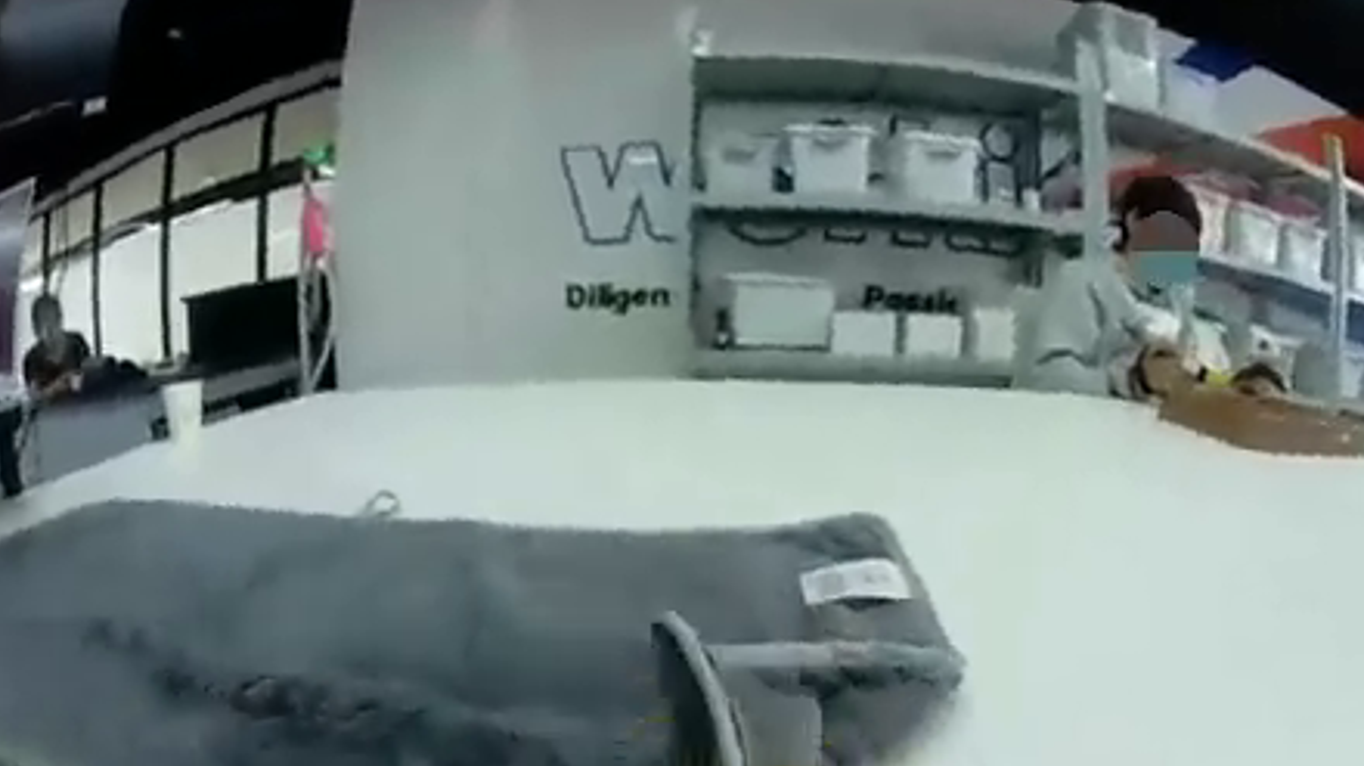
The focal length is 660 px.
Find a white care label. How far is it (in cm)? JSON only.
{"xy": [872, 575], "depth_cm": 31.5}
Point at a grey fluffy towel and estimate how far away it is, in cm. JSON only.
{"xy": [361, 705], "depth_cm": 20.5}
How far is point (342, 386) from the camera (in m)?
2.768
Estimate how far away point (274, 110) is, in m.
2.975
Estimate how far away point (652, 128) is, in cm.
256.6
